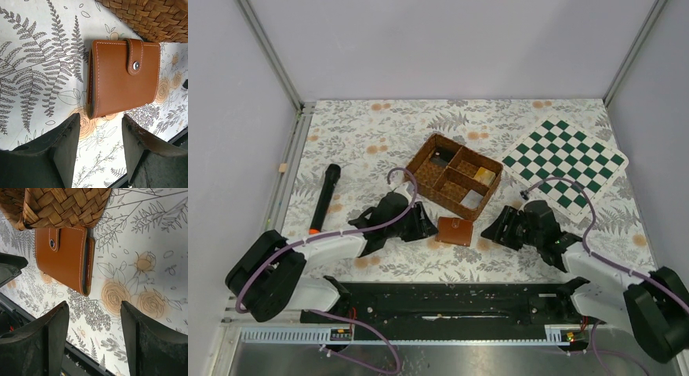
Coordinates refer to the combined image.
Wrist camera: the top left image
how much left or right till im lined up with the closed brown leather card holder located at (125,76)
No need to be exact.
Right: 27 mm
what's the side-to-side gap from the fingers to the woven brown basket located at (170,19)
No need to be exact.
Right: 61 mm
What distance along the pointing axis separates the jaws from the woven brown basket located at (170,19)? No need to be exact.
61 mm
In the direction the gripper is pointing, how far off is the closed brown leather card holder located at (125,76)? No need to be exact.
52 mm
